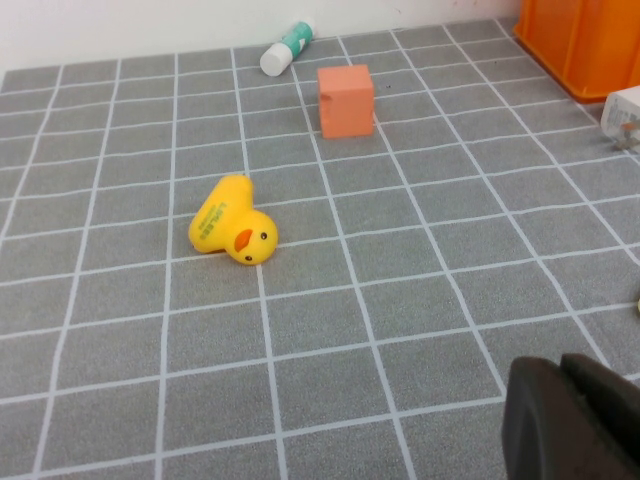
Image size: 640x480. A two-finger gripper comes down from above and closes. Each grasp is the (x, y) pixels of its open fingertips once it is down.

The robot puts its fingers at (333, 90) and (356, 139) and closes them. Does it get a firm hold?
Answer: Yes

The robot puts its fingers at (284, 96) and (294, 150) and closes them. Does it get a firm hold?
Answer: No

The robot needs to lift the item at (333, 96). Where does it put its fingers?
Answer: [[304, 116], [385, 111]]

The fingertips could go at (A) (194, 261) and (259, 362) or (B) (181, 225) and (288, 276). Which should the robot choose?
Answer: B

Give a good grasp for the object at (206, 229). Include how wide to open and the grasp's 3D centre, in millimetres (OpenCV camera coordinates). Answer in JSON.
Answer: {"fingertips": [[173, 252], [295, 231]], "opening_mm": 68, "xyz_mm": [-45, -4, 335]}

